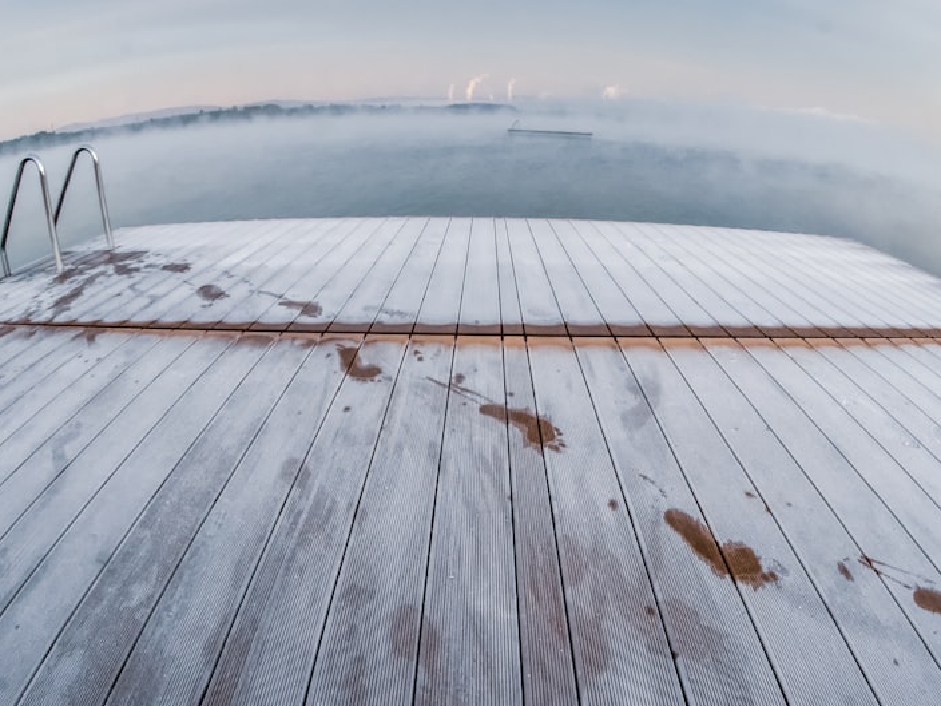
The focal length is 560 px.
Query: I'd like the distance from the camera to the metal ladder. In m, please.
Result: approx. 3.13 meters
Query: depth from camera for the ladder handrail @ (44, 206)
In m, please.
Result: approx. 3.10 meters
